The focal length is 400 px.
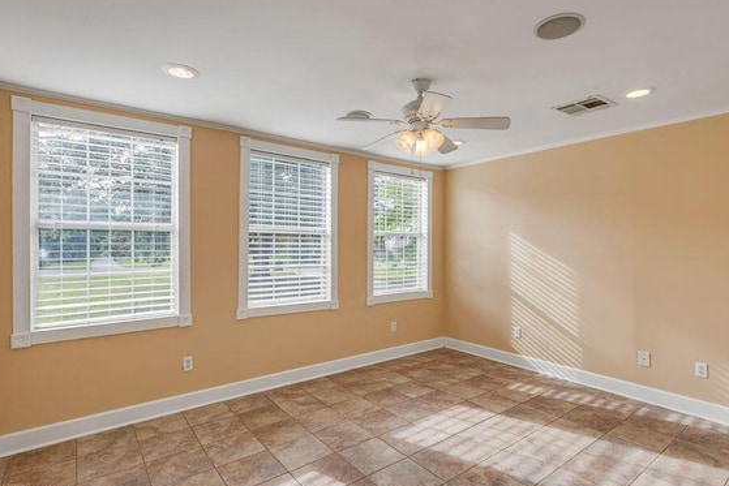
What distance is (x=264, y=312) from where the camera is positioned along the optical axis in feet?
13.0

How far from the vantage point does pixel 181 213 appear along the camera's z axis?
3479mm

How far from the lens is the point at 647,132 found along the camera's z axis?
3.56 m

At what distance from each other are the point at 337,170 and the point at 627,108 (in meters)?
2.75

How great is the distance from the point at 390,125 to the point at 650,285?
2.77 meters

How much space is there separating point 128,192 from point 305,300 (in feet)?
6.27

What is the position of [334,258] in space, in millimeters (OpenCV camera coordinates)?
(-328, 175, 4449)

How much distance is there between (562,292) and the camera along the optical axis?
4.20m

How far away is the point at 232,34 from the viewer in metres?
2.11

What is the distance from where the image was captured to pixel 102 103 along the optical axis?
3.13 metres

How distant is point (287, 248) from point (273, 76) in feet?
6.30

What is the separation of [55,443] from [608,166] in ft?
16.9

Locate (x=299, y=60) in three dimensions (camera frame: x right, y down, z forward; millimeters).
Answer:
(-385, -1084, 2390)

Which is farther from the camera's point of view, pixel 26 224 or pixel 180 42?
pixel 26 224

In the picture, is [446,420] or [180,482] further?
[446,420]

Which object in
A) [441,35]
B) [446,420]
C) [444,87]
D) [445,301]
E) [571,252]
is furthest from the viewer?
[445,301]

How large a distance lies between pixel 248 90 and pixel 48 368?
8.06 ft

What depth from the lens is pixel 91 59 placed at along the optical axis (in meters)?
2.42

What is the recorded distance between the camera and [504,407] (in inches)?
138

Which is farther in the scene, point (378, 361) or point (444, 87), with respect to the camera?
point (378, 361)

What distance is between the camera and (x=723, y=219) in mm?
3147

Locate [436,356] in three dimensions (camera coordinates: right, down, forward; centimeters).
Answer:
(91, 144, 507)

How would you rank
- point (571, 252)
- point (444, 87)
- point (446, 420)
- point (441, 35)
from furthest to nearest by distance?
point (571, 252), point (446, 420), point (444, 87), point (441, 35)
